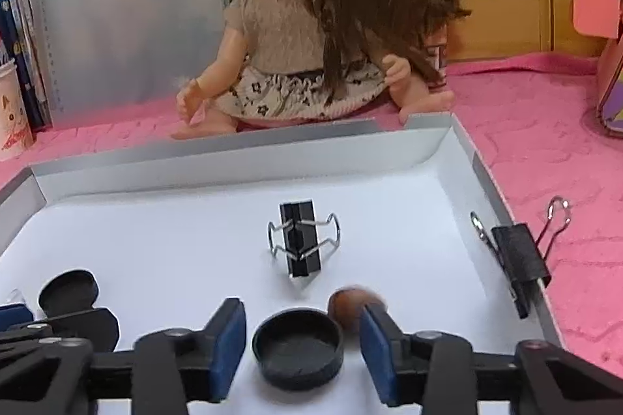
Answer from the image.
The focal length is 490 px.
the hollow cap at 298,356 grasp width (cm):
3.4
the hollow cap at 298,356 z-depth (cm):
17.7
